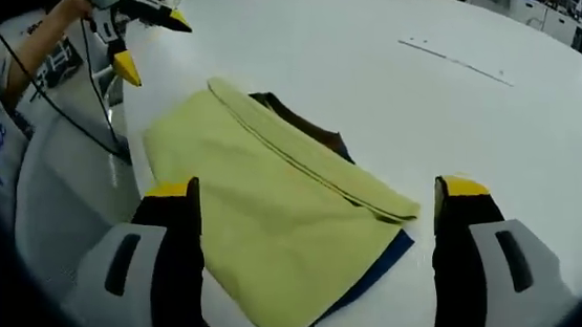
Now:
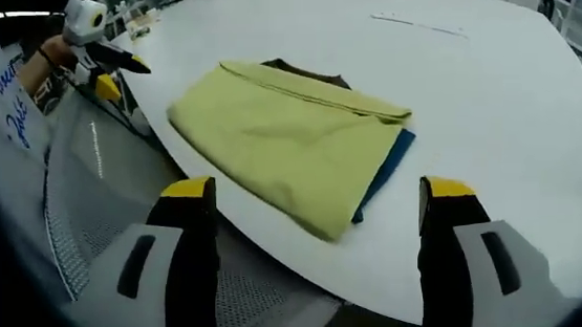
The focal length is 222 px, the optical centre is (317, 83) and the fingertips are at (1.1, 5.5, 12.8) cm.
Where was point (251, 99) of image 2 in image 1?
[229, 142]
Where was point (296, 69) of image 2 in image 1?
[287, 112]
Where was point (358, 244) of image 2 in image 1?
out of view
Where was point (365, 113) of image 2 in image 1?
[359, 203]
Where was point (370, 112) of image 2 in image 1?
[365, 203]
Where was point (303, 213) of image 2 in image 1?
[256, 319]
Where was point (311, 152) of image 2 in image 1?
[283, 245]
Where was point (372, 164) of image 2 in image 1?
[347, 279]
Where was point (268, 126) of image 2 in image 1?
[241, 190]
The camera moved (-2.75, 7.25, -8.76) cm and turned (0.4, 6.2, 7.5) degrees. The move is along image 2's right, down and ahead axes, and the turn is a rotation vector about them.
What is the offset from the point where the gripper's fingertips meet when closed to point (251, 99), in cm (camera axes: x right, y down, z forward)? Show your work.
In image 1: (229, 142)
Lens distortion: too large to triangulate
Depth by eye ~ 33.7 cm
Right of the camera ~ -10.4 cm
Down from the camera ~ 2.5 cm
From the fingertips = (right, down, depth) - fingertips = (-10.4, 2.5, 33.7) - (1.1, 5.5, 12.8) = (-11.5, -3.0, 20.9) cm
Would closing now pinch that exact spot? no
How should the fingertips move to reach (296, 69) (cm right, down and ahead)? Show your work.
In image 1: (287, 112)
Lens distortion: small
Corrected for the turn = (287, 112) rotated by (-0.4, -6.2, -7.5) degrees = (266, 120)
Disparity in y = 120 - 69 = 51 px
Pixels from centre = 120 - 83 = 37 px
Depth = (focal length * move down - pixels from centre * move ahead) / disparity = (222 * 7.25 - 37 * (-8.76)) / 51 = (1609.5 - (-324.12)) / 51 = 1933.62 / 51 = 37.9 cm
Right of the camera ~ -3.7 cm
Down from the camera ~ -2.3 cm
From the fingertips = (right, down, depth) - fingertips = (-3.7, -2.3, 37.9) - (1.1, 5.5, 12.8) = (-4.8, -7.8, 25.1) cm
Would closing now pinch that exact spot? no
